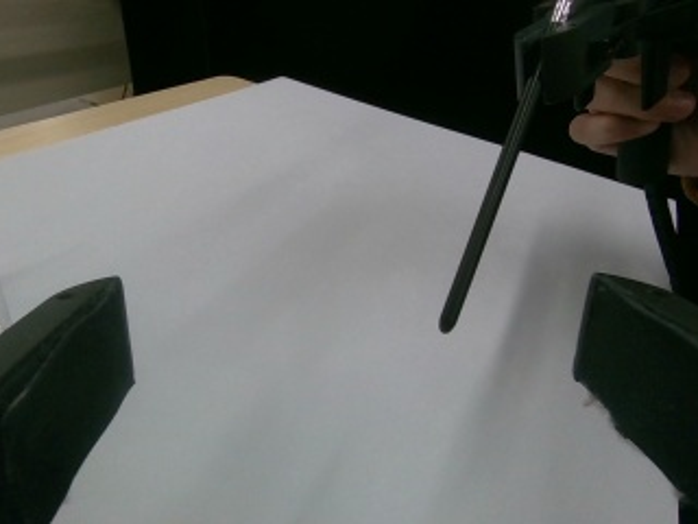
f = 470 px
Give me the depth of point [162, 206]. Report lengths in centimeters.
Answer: 34.8 centimetres
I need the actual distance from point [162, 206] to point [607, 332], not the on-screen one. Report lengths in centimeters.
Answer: 32.8 centimetres
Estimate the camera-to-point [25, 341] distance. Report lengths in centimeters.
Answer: 5.7 centimetres
